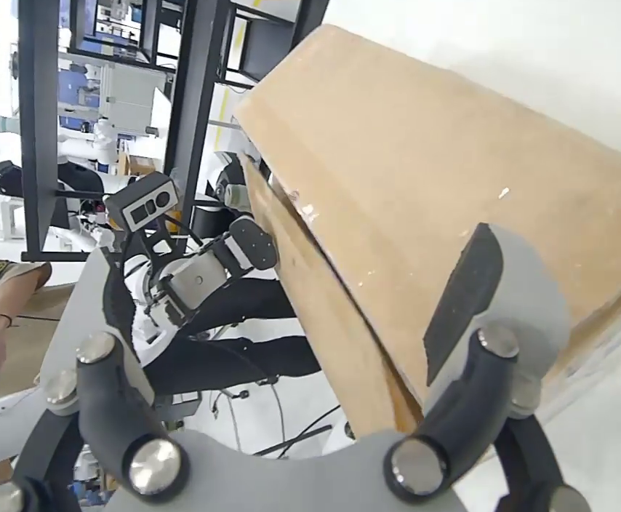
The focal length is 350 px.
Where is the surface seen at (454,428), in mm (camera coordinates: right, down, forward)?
(25, 31, 66)

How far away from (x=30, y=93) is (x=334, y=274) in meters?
0.659

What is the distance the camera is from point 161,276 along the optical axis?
1.104 feet

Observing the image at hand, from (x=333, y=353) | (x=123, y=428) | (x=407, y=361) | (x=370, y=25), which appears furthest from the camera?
(x=370, y=25)

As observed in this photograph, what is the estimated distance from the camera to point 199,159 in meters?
0.754

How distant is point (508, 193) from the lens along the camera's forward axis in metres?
0.158

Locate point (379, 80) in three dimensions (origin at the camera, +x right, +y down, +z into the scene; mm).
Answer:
(48, -120, 231)

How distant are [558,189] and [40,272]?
3.625 feet

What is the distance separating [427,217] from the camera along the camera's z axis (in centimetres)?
18.1

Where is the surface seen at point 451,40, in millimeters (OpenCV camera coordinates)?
(160, -241, 366)

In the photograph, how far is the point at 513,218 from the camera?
6.06 inches

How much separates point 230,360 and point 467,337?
1023mm

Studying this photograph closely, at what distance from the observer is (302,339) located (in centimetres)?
122.0

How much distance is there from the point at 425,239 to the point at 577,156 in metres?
0.076

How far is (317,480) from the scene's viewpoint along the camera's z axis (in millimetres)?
61

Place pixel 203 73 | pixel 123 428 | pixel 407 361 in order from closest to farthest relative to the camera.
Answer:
pixel 123 428 → pixel 407 361 → pixel 203 73

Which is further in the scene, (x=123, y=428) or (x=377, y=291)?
(x=377, y=291)

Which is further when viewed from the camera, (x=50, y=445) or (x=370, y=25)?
(x=370, y=25)

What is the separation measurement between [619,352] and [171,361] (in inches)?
35.84

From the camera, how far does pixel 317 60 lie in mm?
286

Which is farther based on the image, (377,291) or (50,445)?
(377,291)

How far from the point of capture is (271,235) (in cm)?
32.7
